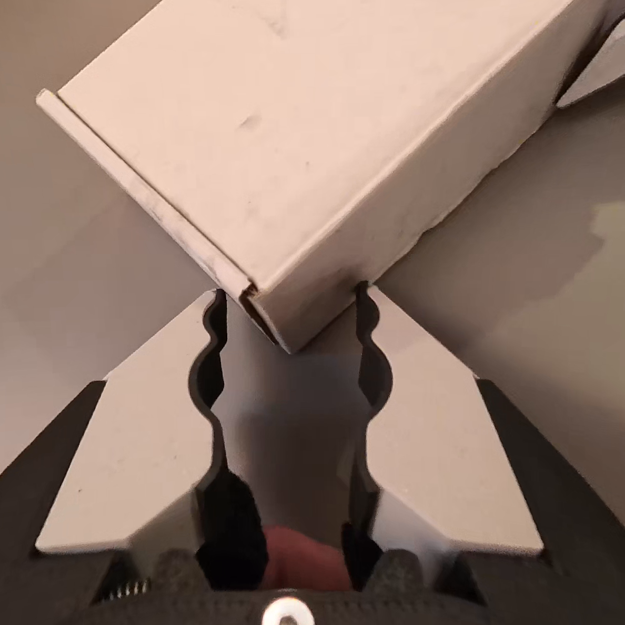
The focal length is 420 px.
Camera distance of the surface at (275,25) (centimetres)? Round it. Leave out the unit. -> 13
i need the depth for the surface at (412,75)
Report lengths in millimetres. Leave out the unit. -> 123
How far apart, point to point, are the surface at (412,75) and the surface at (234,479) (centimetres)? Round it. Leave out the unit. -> 14
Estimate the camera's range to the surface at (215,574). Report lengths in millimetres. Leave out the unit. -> 132
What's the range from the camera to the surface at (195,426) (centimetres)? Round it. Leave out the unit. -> 8
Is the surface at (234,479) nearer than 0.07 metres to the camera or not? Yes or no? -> no
